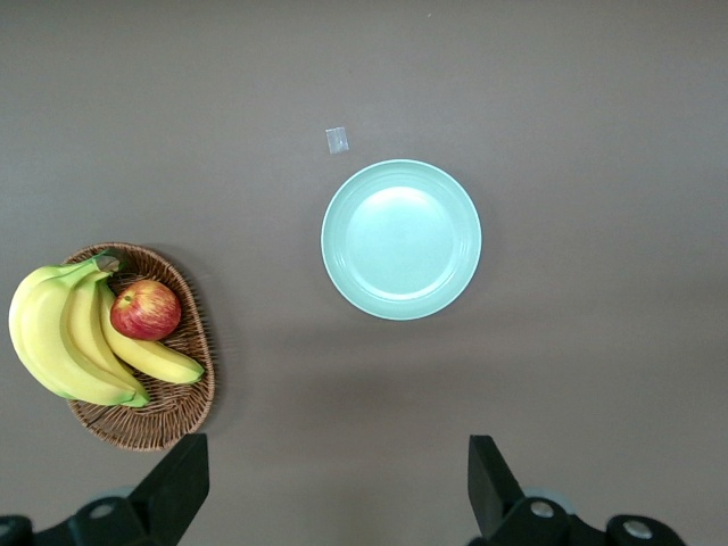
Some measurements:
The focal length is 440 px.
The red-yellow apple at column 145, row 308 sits 0.527 m from the camera.
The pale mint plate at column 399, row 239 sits 0.562 m from the camera.
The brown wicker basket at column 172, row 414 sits 0.603 m from the camera.
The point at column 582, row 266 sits 0.563 m from the camera.
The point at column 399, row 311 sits 0.560 m from the camera.
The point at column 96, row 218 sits 0.579 m from the camera.
